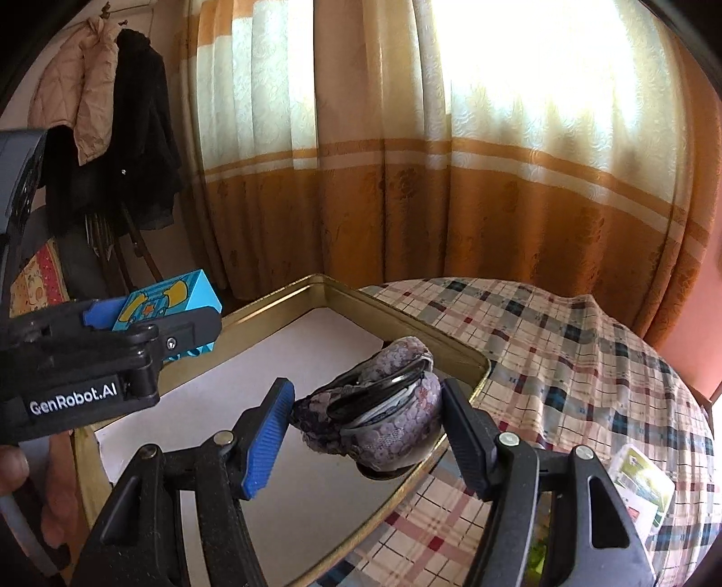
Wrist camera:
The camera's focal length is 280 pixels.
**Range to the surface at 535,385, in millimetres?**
213 mm

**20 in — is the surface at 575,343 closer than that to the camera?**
yes

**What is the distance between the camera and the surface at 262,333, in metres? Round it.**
0.26 m

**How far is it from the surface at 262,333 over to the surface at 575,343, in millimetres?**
343 mm

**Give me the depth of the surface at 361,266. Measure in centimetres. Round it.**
74 cm

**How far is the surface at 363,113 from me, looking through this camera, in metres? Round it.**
0.52 m

